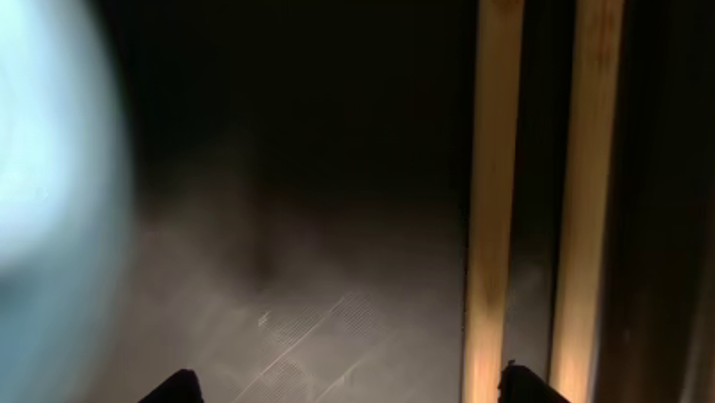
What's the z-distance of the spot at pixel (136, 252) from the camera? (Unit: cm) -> Approx. 12.3cm
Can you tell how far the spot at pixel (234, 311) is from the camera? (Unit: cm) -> Approx. 12.5cm
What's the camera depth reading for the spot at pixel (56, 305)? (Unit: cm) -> Approx. 12.4cm
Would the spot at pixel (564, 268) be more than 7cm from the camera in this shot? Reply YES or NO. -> YES
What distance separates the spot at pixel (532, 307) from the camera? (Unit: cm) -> Approx. 12.2cm
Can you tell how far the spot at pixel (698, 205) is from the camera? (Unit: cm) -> Approx. 11.6cm
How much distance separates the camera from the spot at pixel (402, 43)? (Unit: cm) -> Approx. 11.1cm
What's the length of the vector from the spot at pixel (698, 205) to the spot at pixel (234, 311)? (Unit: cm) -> Approx. 9.7cm
